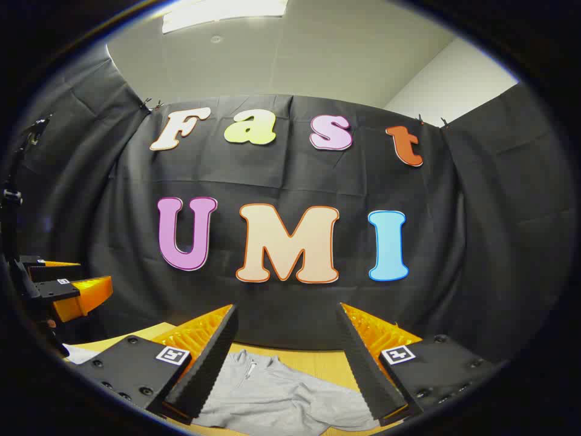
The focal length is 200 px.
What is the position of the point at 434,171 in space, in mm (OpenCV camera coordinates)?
(766, -286, 805)

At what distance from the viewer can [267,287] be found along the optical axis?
647mm

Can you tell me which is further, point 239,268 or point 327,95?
point 327,95

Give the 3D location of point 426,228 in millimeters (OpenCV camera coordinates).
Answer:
(596, 48, 703)

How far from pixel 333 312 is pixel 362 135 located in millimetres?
914

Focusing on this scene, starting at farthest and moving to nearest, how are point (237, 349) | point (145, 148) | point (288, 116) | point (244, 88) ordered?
point (244, 88) → point (288, 116) → point (145, 148) → point (237, 349)

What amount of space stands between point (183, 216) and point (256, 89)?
2.22m

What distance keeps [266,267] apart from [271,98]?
964mm

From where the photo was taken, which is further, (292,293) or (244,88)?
(244,88)

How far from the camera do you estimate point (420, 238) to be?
68.7 cm

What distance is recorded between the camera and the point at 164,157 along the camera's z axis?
66.9 centimetres

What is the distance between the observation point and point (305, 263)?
0.67 meters

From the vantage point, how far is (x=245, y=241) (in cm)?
68.6

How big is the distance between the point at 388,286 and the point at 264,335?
20.15 inches

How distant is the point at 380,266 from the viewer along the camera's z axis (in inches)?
25.65

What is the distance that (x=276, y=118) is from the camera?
2.746ft

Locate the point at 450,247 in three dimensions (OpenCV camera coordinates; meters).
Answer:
(0.738, 0.149, 0.662)

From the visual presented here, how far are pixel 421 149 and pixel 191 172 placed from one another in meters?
1.18

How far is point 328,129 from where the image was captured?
849mm

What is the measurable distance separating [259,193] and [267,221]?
0.13 meters

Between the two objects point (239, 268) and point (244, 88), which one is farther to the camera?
point (244, 88)

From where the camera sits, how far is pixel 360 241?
69.4 cm

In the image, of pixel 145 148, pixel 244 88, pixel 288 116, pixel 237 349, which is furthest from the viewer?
pixel 244 88
